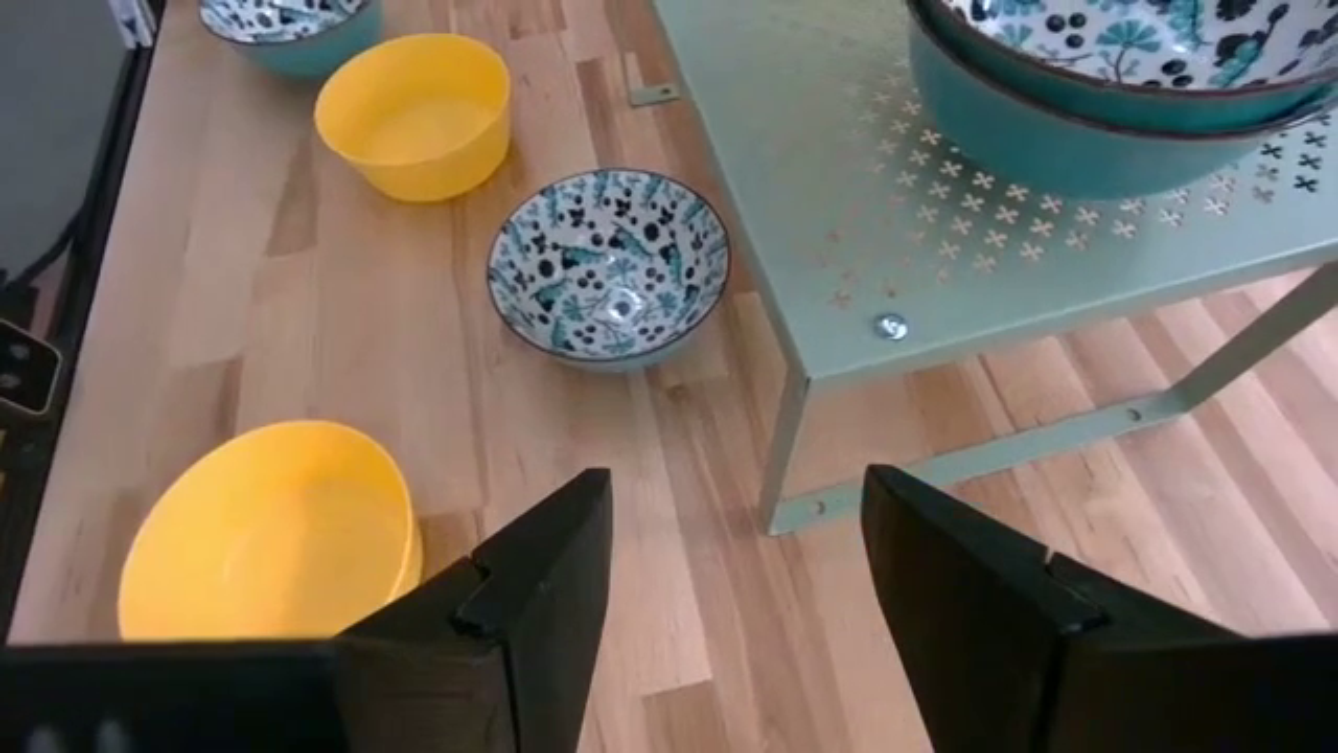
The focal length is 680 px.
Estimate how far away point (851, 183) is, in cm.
22.6
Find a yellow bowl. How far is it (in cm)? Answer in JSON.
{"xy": [414, 97], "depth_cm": 46.0}
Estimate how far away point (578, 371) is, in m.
0.37
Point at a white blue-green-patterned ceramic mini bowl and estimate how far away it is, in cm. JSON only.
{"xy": [611, 247], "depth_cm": 38.4}
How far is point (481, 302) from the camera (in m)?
0.40
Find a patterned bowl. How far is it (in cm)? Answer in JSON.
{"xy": [300, 38], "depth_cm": 43.8}
